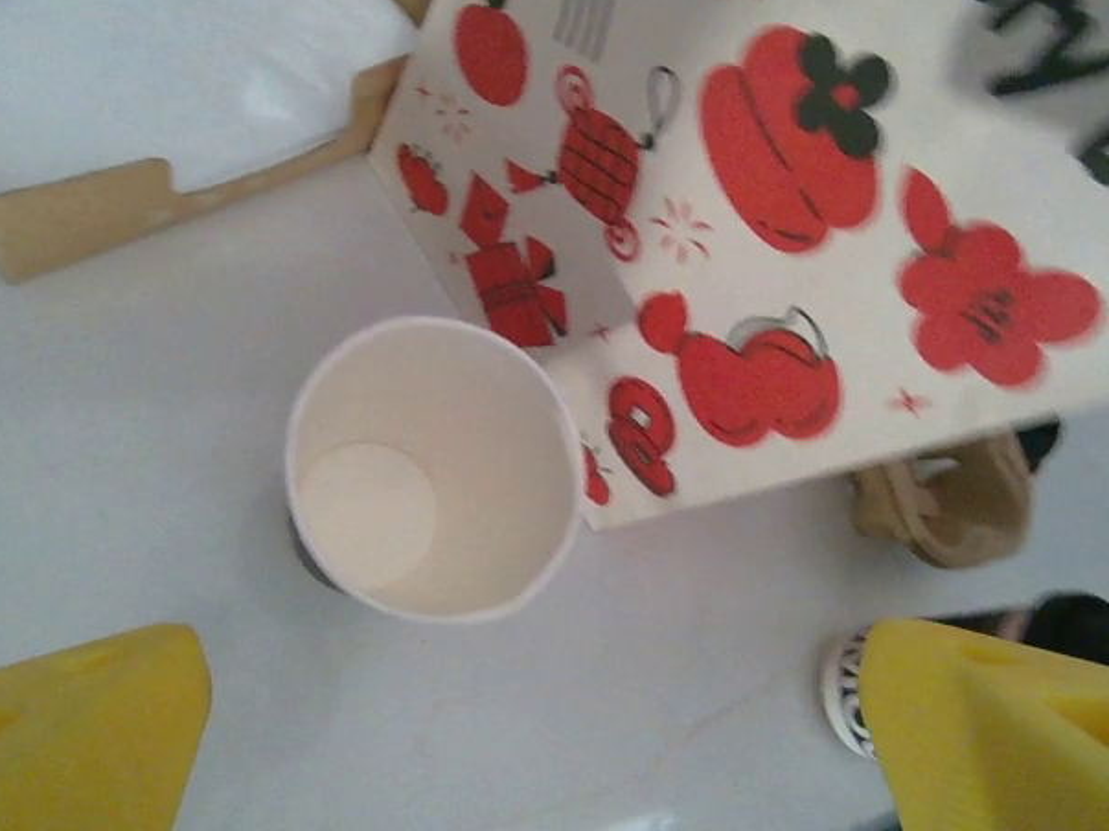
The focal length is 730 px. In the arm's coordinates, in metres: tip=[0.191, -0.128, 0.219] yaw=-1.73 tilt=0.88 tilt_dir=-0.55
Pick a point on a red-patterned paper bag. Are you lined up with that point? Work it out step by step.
Red-patterned paper bag: at (815, 225)
Where the gripper would land if it went straight down: (304, 653)
Gap right in the image ≈ 0.095 m
Gap up in the image ≈ 0.105 m
Image right, in the arm's axes = (cos(yaw), sin(yaw)) = (cos(-1.73), sin(-1.73)) = (-0.159, -0.987)
Image up, in the arm's axes = (-sin(yaw), cos(yaw)) = (0.987, -0.159)
Move = gap right × image right + gap up × image up = 0.095 × (-0.159, -0.987) + 0.105 × (0.987, -0.159) = (0.089, -0.110) m
Target = tip + move = (0.191, -0.128) + (0.089, -0.110) = (0.280, -0.238) m
Distance to move = √(0.089² + (-0.110)²) = 0.141 m
Lined up (within 0.02 m)? 0.141 ≥ 0.02, so no
